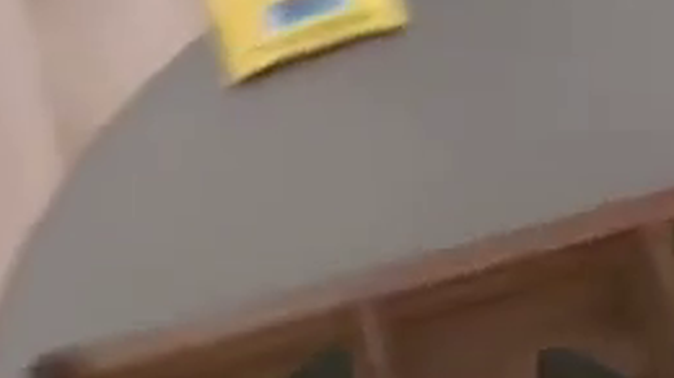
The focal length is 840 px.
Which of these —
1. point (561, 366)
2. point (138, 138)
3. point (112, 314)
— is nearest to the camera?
point (561, 366)

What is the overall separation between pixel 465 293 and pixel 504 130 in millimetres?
81

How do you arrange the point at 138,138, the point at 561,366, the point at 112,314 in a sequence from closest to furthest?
the point at 561,366 → the point at 112,314 → the point at 138,138

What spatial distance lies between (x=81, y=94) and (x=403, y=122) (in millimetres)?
116

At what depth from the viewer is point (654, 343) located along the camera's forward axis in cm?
22.9

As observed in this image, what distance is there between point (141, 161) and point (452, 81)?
110mm

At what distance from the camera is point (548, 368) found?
0.100 metres

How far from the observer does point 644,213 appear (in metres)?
0.213

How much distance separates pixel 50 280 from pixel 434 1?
6.44 inches

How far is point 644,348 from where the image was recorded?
0.775ft

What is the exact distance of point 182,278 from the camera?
0.273m

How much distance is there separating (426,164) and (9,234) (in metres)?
0.142

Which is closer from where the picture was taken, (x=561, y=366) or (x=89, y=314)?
(x=561, y=366)

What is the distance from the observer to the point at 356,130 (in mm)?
287

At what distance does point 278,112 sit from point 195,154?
32mm

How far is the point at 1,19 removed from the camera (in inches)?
12.77

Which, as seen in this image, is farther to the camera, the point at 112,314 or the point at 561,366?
the point at 112,314

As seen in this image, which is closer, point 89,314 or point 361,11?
point 89,314

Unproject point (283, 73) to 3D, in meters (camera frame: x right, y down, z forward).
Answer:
(-0.018, -0.040, 0.299)

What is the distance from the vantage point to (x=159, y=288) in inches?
10.73

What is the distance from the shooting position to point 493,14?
0.300m

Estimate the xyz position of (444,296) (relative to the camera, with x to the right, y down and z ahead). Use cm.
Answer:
(2.8, 2.8, 21.8)

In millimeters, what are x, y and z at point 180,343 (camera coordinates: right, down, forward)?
(-40, 39, 214)
